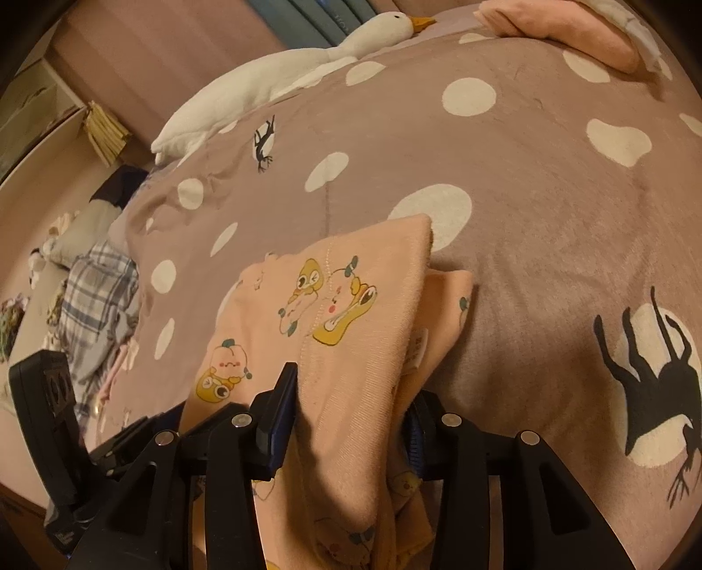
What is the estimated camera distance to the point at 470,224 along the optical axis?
148 mm

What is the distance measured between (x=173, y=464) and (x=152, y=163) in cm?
179.3

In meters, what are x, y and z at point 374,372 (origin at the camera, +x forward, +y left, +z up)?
(0.084, -0.008, -0.023)

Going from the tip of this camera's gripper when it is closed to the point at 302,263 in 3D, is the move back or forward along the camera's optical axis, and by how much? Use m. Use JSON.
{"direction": "forward", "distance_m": 0.036}

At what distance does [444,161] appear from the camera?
0.646ft

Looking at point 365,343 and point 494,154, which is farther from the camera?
point 494,154

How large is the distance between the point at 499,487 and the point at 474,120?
29.0cm

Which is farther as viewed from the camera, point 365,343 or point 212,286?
point 212,286

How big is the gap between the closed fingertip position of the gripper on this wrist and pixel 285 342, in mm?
42

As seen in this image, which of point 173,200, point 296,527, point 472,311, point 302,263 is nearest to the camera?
point 296,527

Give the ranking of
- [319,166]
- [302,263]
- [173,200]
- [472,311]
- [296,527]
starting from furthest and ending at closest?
1. [173,200]
2. [319,166]
3. [302,263]
4. [472,311]
5. [296,527]

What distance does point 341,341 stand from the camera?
102 mm

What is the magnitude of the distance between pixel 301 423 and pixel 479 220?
146mm

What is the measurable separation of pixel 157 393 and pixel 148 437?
0.156m

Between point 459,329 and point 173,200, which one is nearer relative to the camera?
point 459,329

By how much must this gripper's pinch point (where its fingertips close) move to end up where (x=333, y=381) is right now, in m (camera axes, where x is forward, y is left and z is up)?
(-0.035, 0.007, 0.008)

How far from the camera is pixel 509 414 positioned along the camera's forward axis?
0.087 m

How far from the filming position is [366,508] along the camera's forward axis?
6.7cm

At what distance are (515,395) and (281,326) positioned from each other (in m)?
0.129

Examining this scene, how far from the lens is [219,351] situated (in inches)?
6.98

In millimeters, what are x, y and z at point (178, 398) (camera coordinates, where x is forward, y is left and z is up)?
(229, 179, -102)

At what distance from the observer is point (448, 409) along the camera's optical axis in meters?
0.102

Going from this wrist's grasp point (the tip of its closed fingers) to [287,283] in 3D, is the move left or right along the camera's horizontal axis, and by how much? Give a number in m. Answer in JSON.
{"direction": "left", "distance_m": 0.041}

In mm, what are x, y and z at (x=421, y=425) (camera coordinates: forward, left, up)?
(78, -23, -39)

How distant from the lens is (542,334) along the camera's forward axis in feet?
0.309

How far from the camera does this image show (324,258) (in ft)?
0.485

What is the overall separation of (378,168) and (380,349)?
0.708 feet
